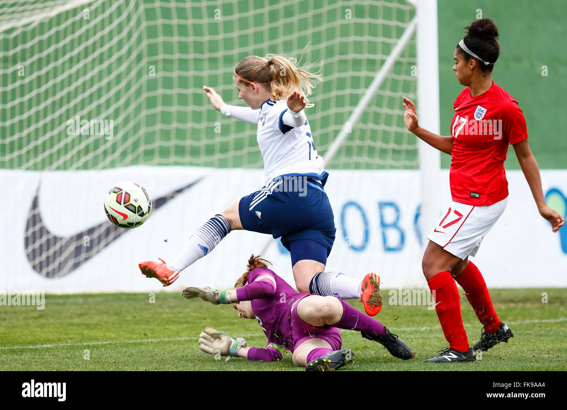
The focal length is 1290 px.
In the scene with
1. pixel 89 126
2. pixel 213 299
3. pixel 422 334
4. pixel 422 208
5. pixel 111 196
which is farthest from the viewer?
pixel 89 126

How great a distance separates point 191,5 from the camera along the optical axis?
56.8 feet

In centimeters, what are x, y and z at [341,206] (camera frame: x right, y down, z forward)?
(75, 2, 1661)

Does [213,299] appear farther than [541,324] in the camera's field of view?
No

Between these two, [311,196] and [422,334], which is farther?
[422,334]

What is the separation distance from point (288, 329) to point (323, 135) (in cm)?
1142

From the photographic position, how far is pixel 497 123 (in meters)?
7.23

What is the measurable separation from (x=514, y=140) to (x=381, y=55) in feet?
37.0

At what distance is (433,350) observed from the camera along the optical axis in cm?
828

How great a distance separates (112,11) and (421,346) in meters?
9.44

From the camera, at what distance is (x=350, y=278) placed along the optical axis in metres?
7.66

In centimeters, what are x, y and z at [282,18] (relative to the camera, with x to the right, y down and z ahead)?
(-2, -260, 1802)

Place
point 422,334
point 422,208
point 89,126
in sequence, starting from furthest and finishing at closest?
1. point 89,126
2. point 422,208
3. point 422,334

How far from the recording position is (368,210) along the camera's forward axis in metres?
16.6

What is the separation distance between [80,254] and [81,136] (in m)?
2.35

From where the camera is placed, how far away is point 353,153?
18172mm

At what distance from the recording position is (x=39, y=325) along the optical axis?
11391mm

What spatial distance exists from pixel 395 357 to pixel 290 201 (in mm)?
1144

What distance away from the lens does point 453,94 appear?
1923 centimetres

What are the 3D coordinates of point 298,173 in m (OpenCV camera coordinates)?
(0.10, -0.19, 8.06)

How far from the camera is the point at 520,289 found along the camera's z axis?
16656mm

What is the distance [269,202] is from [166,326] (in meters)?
3.57
